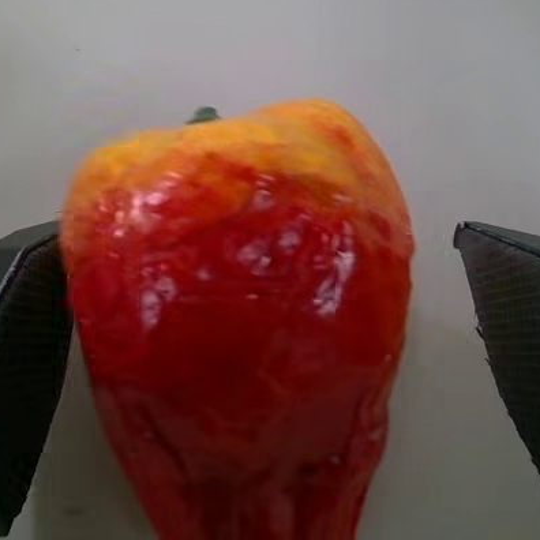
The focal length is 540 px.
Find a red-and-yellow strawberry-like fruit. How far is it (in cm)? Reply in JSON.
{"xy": [240, 310], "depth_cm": 6.3}
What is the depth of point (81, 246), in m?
0.07
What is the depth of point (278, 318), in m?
0.06
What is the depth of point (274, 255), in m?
0.06
